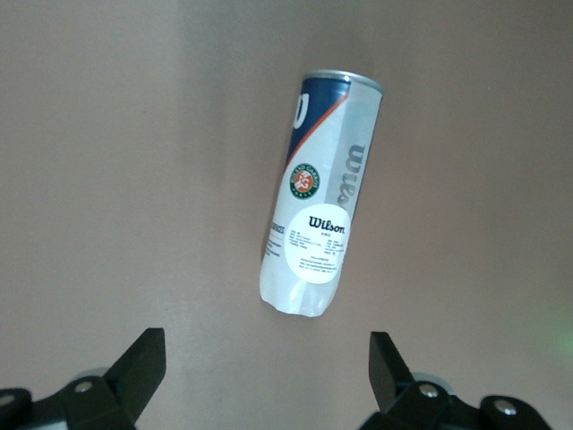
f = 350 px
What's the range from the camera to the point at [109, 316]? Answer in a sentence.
Looking through the camera, the point at [109, 316] is about 0.346m away.
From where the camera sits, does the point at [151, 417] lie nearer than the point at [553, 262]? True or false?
true
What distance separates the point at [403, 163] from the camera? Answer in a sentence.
From the viewpoint of this photo, the point at [403, 163] is 0.378m away.
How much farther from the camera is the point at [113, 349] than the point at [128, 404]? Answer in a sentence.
Subtracting the depth of the point at [128, 404] from that of the point at [113, 349] gives 0.233m.
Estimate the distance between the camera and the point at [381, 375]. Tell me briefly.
The depth of the point at [381, 375] is 0.129m.
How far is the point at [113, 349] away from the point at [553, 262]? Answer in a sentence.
The distance of the point at [113, 349] from the point at [553, 262] is about 0.528m.
